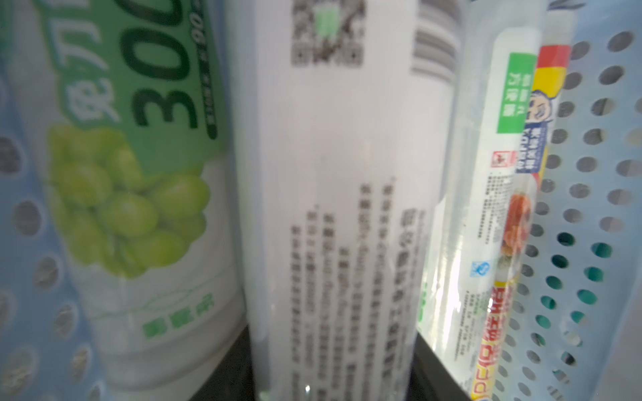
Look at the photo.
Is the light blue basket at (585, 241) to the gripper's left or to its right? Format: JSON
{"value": "right"}

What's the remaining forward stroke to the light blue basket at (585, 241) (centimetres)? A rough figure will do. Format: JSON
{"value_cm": 5}

